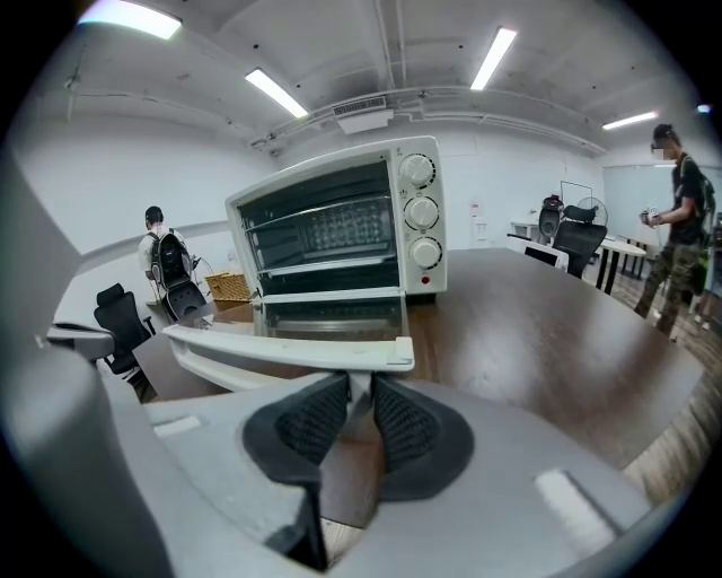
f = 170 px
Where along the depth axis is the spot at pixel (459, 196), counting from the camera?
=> Estimated at 9.4 ft.
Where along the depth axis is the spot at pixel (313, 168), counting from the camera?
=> Estimated at 0.8 ft.
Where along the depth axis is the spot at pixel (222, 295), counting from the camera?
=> Estimated at 1.6 ft.
